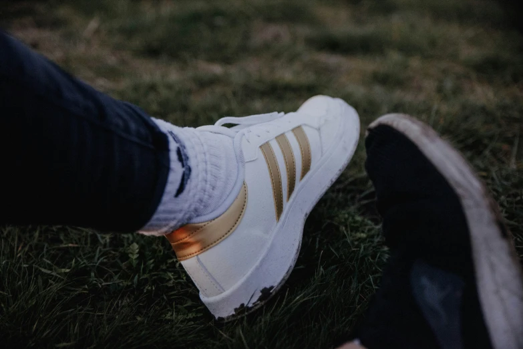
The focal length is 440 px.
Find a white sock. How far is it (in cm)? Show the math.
Position in the image: (194, 176)
Edges: (167, 233), (214, 134)
Size in pixels = sqrt((214 - 167)^2 + (233 - 134)^2) = 110 px
Actual size: about 9.2 cm
Distance = focal length * actual size / size in pixels = 440 * 9.2 / 110 = 36.8 cm
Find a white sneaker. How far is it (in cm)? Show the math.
Position in the image: (266, 202)
Edges: (206, 304), (330, 97)
Size in pixels = sqrt((330 - 206)^2 + (304 - 97)^2) = 241 px
Actual size: about 23.9 cm
Distance = focal length * actual size / size in pixels = 440 * 23.9 / 241 = 43.6 cm
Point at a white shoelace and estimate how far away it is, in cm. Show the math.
Position in the image: (245, 125)
Edges: (197, 129), (284, 114)
Size in pixels = sqrt((284 - 197)^2 + (129 - 114)^2) = 88 px
Actual size: about 9.8 cm
Distance = focal length * actual size / size in pixels = 440 * 9.8 / 88 = 49.0 cm
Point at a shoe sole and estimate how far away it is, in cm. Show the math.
Position in the image: (288, 228)
Edges: (226, 321), (359, 118)
Size in pixels = sqrt((359 - 226)^2 + (321 - 118)^2) = 243 px
Actual size: about 24.6 cm
Distance = focal length * actual size / size in pixels = 440 * 24.6 / 243 = 44.5 cm
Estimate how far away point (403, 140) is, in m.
0.38
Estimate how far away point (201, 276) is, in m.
0.40
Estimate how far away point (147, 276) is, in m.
0.45
